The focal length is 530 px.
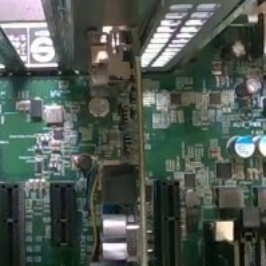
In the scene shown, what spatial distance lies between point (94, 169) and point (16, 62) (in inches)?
2.07

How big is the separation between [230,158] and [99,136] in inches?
2.09

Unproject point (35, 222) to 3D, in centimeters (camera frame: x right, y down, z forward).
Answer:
(-3.9, 3.6, 20.8)

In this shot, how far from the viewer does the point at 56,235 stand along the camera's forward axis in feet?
0.666

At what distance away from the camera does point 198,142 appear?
216 mm

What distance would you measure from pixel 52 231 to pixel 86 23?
0.317ft

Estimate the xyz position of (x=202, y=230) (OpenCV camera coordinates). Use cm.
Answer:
(2.7, 3.9, 21.4)

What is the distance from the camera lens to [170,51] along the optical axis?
17.5 cm

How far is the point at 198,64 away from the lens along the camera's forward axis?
0.218 meters

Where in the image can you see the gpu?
[110, 253]

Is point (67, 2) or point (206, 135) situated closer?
point (67, 2)

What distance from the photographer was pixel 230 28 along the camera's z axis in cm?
20.7

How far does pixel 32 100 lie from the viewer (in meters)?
0.210

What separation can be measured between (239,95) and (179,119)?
2.6cm

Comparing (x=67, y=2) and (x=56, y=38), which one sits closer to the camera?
(x=67, y=2)

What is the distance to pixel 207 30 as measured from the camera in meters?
0.148

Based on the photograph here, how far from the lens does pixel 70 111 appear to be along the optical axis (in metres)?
0.212
